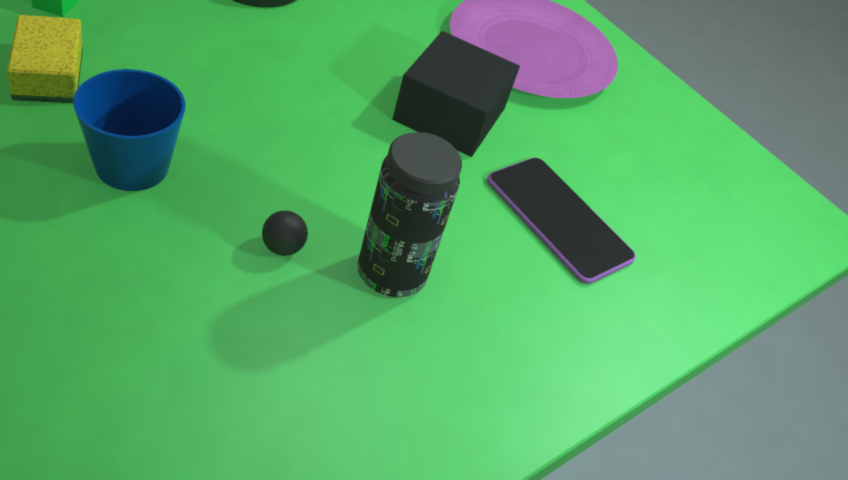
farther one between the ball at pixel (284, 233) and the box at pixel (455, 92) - The box.
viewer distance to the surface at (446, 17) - 1.10 meters.
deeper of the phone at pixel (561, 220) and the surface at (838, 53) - The surface at (838, 53).
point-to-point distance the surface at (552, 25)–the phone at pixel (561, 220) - 0.35 meters.
